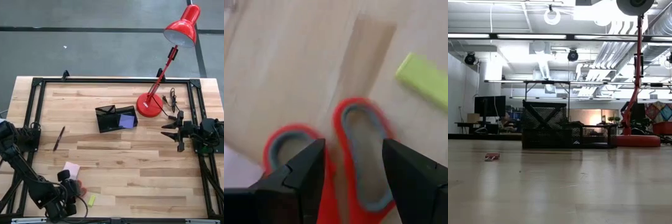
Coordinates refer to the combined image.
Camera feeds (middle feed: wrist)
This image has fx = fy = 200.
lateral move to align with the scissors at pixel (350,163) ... Left 0.3 centimetres.
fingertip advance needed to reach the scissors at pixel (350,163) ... 0.8 centimetres.
